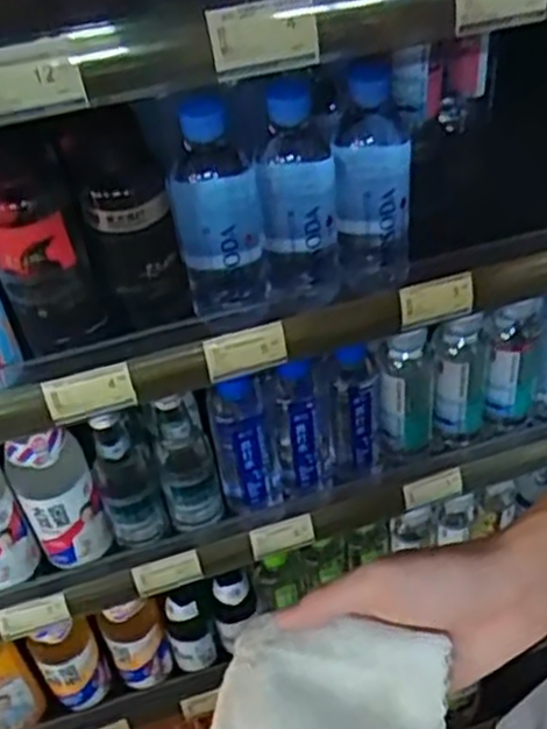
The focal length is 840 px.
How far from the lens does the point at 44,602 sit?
0.817 m

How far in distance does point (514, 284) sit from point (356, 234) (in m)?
0.147

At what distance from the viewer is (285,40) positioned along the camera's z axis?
0.509m

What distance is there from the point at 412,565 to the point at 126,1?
1.168 ft

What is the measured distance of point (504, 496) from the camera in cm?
100.0

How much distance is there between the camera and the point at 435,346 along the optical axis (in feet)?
2.649

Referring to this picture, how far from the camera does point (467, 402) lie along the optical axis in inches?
33.22

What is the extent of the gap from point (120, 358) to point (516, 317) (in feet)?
1.295

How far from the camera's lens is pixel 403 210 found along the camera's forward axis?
0.658 metres

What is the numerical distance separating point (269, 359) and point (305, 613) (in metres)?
0.291

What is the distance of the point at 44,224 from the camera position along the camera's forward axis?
576mm

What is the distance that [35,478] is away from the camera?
74.2 centimetres

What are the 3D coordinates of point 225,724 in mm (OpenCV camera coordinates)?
(-25, 187, 434)

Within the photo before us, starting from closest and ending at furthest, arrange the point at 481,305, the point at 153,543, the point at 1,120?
1. the point at 1,120
2. the point at 481,305
3. the point at 153,543

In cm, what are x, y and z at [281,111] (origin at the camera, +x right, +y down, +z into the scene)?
(0.6, -17.7, 59.0)

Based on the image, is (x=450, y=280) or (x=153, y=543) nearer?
(x=450, y=280)

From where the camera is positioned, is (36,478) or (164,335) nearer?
(164,335)

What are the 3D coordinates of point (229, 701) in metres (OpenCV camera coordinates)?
(-0.023, 0.177, 0.439)

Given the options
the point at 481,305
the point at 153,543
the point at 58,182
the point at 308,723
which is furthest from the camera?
the point at 153,543

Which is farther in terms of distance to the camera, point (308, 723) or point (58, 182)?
point (58, 182)

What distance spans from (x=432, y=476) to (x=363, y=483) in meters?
0.075

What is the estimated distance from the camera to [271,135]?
609 millimetres

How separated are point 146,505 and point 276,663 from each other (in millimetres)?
390
